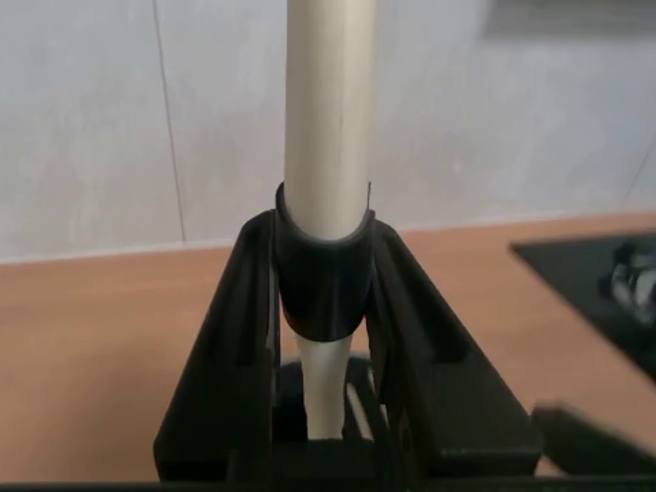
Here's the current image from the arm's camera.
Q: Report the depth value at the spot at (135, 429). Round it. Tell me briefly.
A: 39 centimeters, roughly.
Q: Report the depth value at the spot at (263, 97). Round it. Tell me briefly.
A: 59 centimeters, roughly.
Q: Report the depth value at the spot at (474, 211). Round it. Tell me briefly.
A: 80 centimeters, roughly.
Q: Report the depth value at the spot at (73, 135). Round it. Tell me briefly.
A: 55 centimeters, roughly.
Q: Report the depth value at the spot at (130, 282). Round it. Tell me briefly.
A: 56 centimeters, roughly.
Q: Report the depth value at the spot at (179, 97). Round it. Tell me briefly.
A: 56 centimeters, roughly.
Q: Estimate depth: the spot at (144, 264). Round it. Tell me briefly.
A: 60 centimeters.
